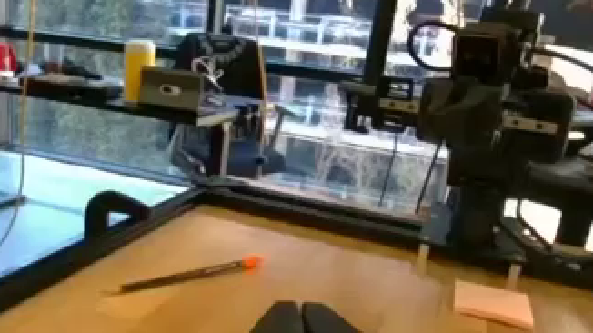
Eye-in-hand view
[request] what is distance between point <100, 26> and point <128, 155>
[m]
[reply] Approx. 0.79 m
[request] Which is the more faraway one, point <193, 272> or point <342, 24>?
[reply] Point <342, 24>
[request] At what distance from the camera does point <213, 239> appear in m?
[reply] Approx. 0.69 m
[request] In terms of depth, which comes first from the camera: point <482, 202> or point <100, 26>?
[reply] Point <482, 202>
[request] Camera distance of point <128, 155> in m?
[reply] Approx. 3.54 m
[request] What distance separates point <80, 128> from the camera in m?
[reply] Approx. 3.59 m
